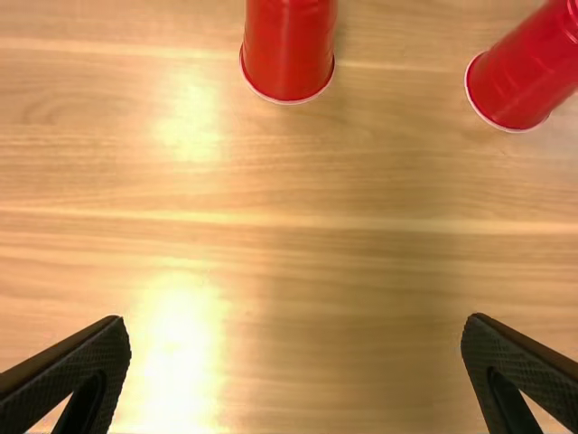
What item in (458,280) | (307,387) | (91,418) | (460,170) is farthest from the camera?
(460,170)

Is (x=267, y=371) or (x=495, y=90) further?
(x=495, y=90)

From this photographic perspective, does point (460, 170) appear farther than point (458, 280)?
Yes

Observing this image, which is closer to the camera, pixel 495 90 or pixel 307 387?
pixel 307 387

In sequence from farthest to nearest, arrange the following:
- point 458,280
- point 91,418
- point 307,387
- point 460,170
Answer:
point 460,170, point 458,280, point 307,387, point 91,418

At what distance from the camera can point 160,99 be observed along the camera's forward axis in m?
0.33

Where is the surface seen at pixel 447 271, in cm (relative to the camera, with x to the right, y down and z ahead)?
(14.2, 5.1, 32.1)

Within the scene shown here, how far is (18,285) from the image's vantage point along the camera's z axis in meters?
0.29

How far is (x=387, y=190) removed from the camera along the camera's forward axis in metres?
0.33

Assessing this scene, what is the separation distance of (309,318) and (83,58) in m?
0.32

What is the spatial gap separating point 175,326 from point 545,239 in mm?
350

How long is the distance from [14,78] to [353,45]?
32.6 centimetres

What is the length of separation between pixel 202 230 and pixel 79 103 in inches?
6.63

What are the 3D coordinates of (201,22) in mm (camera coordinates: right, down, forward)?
(-91, -194, 352)

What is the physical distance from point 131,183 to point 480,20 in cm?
39.7

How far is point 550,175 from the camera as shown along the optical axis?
34.8 cm

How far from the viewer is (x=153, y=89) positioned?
33.4 centimetres

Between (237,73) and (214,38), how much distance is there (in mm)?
45

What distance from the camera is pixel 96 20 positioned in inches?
13.54

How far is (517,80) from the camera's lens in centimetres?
30.8

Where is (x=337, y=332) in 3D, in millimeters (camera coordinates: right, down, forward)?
(39, 100, 303)

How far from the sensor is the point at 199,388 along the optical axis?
28.7 cm

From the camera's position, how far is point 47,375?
0.200 ft
